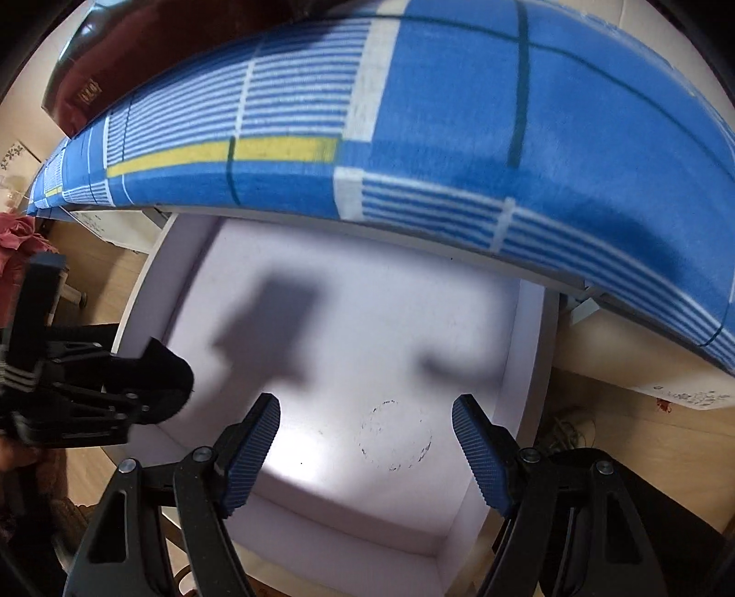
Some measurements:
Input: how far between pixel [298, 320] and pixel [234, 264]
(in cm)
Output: 12.9 cm.
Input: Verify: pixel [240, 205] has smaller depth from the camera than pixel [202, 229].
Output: Yes.
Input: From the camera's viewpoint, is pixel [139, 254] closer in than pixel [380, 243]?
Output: No.
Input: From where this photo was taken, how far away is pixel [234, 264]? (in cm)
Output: 33.7 cm.
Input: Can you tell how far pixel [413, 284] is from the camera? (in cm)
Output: 29.8 cm.
